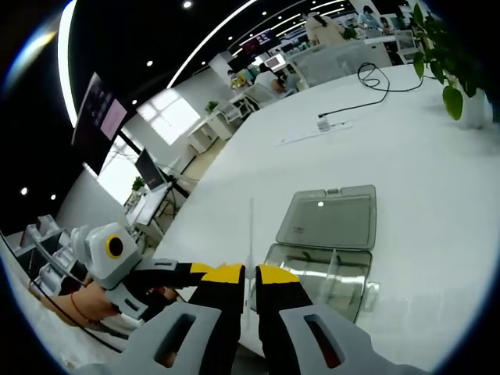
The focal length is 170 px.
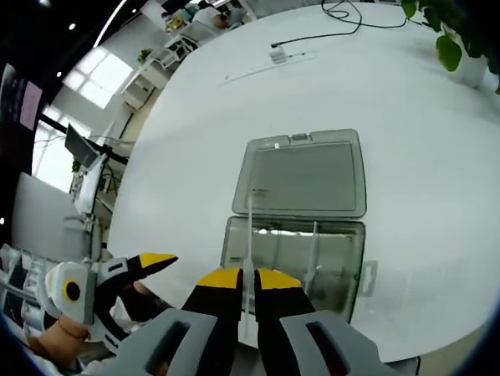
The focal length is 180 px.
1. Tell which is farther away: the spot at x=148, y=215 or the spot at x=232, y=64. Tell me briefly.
Probably the spot at x=232, y=64.
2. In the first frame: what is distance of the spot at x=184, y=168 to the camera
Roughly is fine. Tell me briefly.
Estimated at 16 feet.
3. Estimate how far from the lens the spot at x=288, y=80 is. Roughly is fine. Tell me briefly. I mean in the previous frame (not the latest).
Somewhere near 6 feet.
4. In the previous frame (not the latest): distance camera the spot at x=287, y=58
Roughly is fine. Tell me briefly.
Around 4 feet.
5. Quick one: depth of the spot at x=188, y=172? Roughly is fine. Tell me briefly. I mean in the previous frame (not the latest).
Roughly 15 feet from the viewpoint.
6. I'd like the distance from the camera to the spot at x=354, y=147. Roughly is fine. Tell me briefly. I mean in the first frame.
Approximately 1 foot.
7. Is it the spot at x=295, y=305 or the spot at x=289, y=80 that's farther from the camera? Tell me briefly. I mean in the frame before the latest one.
The more distant is the spot at x=289, y=80.
